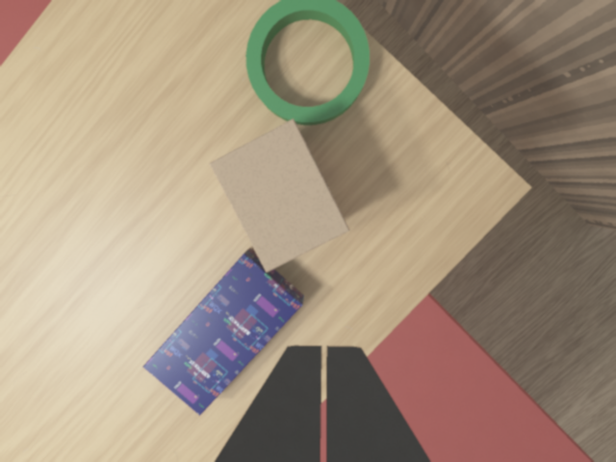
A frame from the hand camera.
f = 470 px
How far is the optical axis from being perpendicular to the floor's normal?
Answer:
Roughly 83 degrees.
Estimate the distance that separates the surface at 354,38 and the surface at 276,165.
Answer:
Roughly 13.3 cm.
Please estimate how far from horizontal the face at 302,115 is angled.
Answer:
Roughly 0 degrees.
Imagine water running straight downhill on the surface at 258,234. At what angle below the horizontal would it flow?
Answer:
Roughly 0 degrees.
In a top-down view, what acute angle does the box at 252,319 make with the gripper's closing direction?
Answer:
Roughly 48 degrees.
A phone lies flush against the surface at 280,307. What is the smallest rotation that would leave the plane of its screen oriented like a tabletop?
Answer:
Roughly 0 degrees.
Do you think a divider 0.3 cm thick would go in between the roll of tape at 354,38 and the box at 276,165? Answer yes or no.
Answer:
Yes.
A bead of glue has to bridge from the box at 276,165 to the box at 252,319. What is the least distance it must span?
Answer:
Roughly 1.3 cm.
